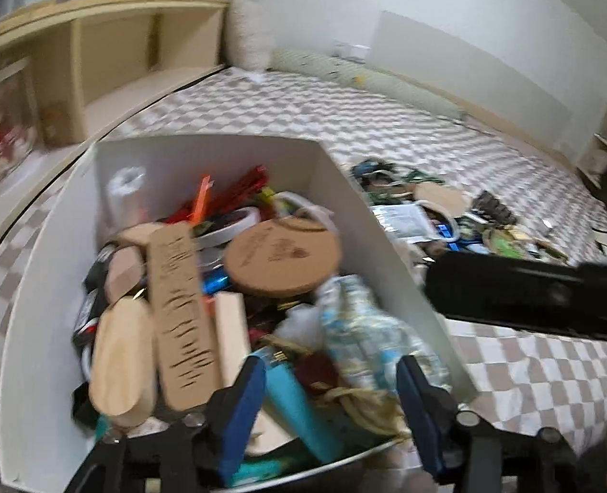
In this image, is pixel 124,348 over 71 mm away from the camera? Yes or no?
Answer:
Yes.
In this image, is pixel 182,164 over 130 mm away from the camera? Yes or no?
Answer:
Yes.
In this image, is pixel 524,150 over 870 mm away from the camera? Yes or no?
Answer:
Yes.
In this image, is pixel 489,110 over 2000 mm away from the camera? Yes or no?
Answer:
No.
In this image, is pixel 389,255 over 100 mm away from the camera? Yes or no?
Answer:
Yes.
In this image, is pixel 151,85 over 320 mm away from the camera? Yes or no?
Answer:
Yes.
